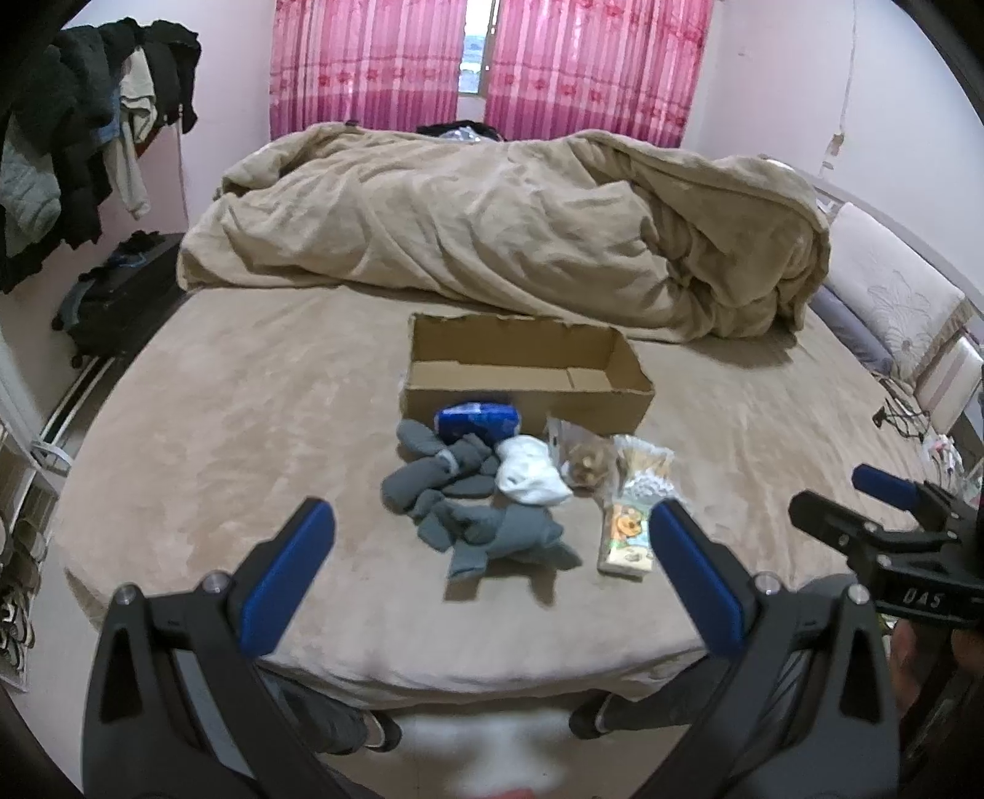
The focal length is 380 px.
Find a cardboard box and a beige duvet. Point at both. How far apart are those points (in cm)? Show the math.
Cardboard box: at (551, 367), depth ~ 47.0 cm
Beige duvet: at (261, 401), depth ~ 36.7 cm
Gap across the image ~ 33.5 cm
Depth gap = 47.0 - 36.7 = 10.3 cm
Straight-line distance = sqrt(gap across the image**2 + depth gap**2) = sqrt(33.5**2 + 10.3**2) = 35.0 cm
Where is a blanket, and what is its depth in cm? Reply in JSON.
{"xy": [668, 245], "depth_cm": 53.8}
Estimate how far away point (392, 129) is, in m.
2.093
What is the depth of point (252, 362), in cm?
40.9
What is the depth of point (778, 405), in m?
0.508
